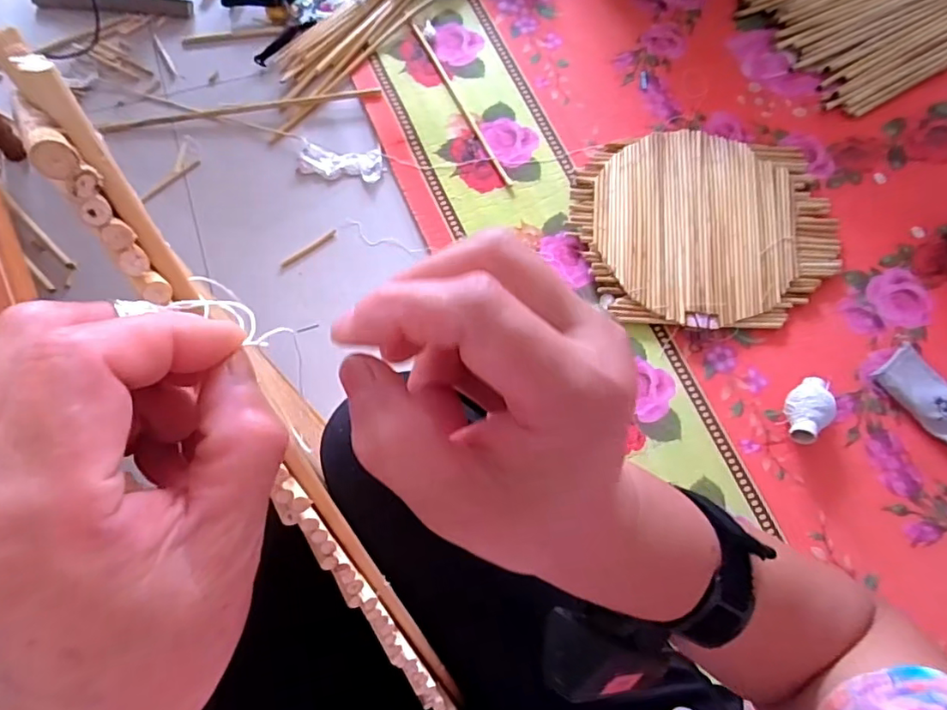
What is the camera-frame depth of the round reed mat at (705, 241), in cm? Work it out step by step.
Opposite edges: (568, 224), (838, 224)
True span across the line of sight ≈ 42.1 cm
Span in the image = 838 - 568 = 270 px
Focal length ≈ 560 px
Depth = focal length · true span / span in the image = 560 · 42.1 / 270 = 87.3 cm
